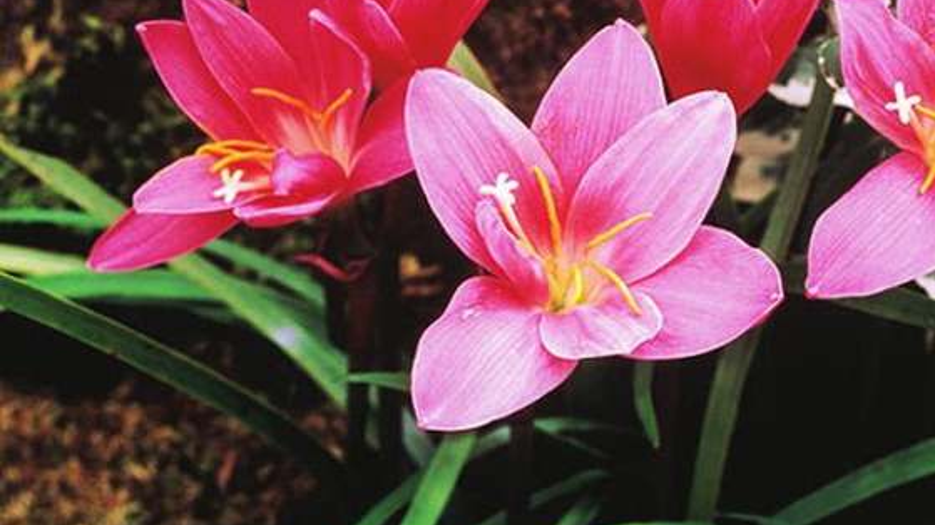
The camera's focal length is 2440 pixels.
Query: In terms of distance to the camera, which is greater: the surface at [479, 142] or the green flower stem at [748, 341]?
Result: the green flower stem at [748, 341]
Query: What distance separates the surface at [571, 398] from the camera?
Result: 45.6 cm
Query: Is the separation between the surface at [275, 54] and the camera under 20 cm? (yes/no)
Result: no
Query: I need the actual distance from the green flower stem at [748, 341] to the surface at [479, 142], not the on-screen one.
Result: 7.9 cm
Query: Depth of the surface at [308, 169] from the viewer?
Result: 34.4 cm
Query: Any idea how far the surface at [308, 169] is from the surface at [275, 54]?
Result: 2.2 cm
